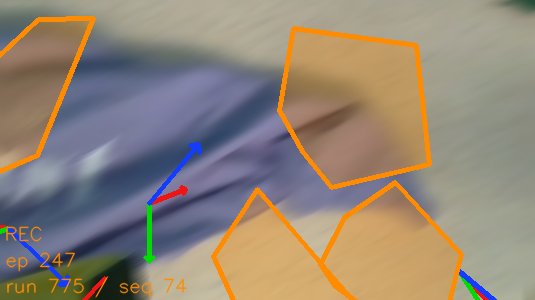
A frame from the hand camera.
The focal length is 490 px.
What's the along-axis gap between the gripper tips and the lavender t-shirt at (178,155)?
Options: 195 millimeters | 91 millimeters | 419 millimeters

195 millimeters

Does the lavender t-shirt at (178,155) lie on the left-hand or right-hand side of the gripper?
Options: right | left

left

